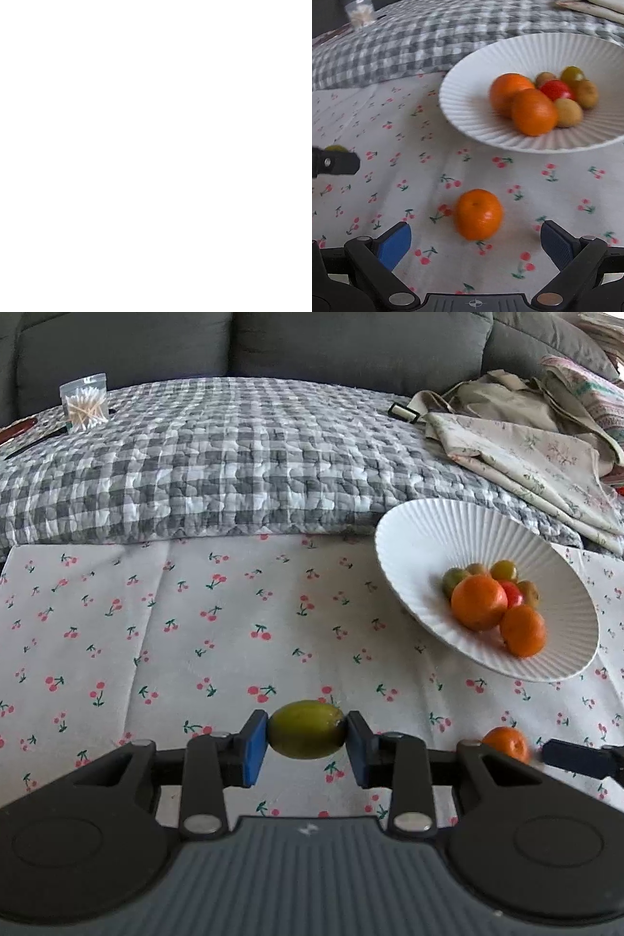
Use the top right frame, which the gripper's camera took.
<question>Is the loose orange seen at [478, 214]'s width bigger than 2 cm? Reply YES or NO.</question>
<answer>YES.</answer>
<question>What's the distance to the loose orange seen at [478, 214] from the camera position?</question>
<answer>16.1 cm.</answer>
